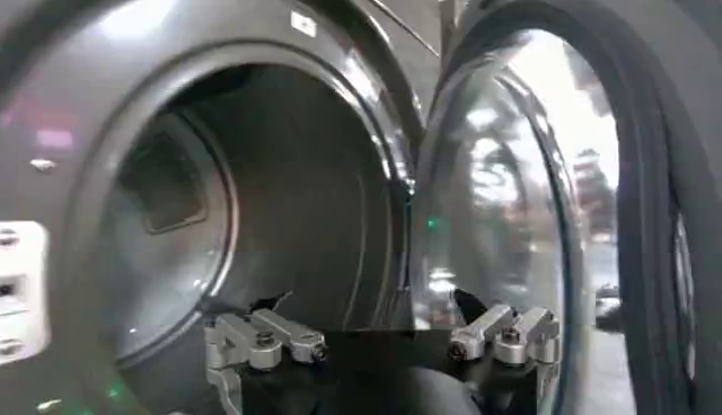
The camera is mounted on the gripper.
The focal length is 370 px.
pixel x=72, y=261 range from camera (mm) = 247
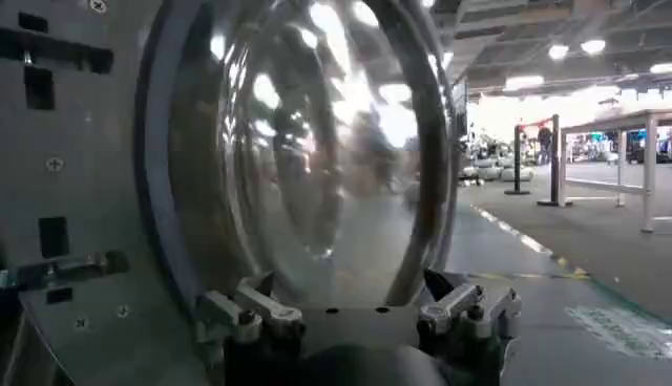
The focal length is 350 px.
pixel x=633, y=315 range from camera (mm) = 1131
